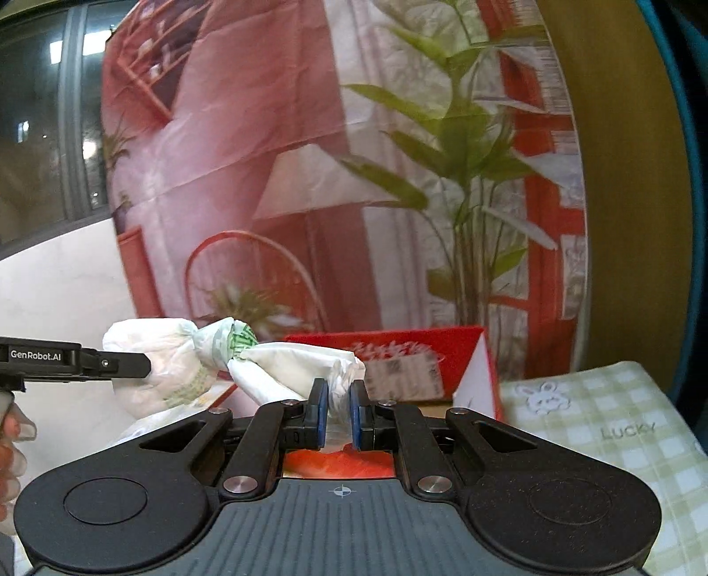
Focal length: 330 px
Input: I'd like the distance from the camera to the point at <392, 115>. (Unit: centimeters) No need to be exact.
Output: ~48 centimeters.
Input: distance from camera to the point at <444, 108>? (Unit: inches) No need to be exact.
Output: ~18 inches.
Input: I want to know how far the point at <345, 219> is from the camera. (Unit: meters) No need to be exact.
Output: ~0.57 meters.
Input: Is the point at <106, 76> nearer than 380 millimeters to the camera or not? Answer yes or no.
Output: No.
